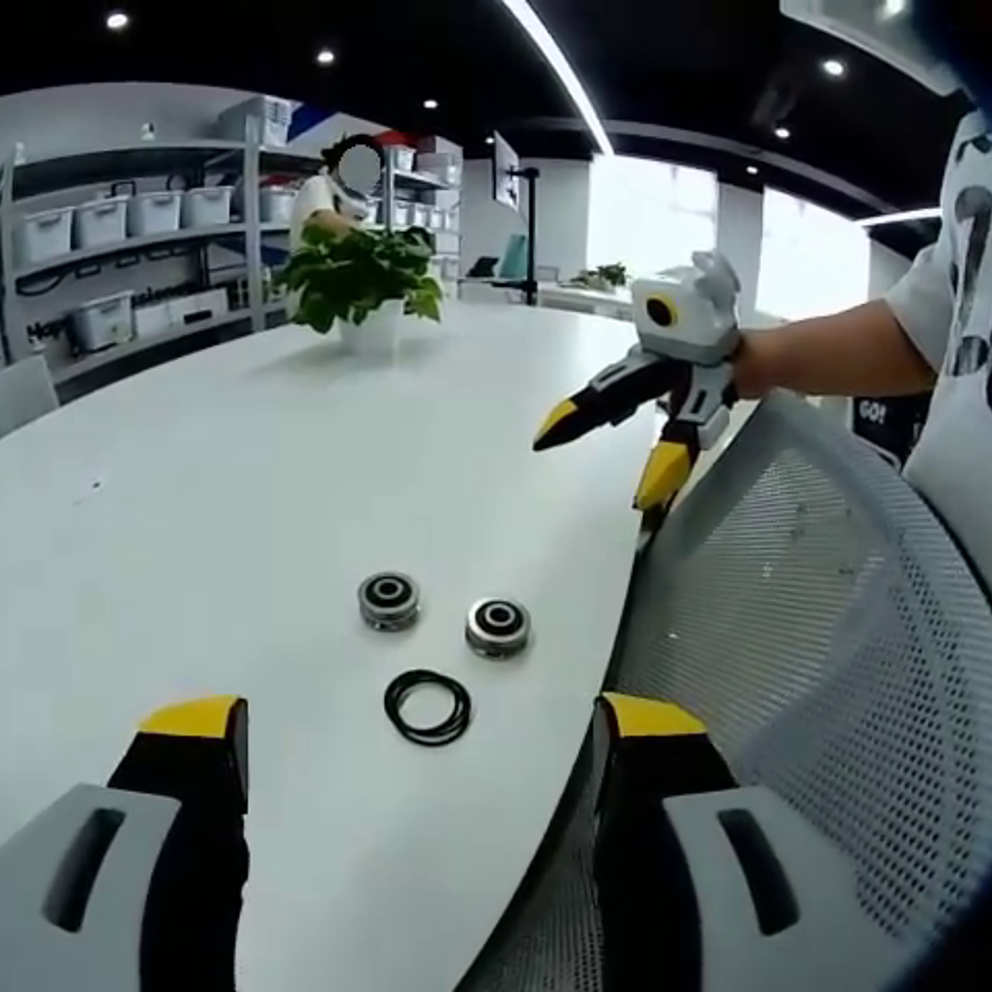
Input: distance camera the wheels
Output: About 0.284 metres.
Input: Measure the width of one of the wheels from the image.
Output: About 0.040 metres.
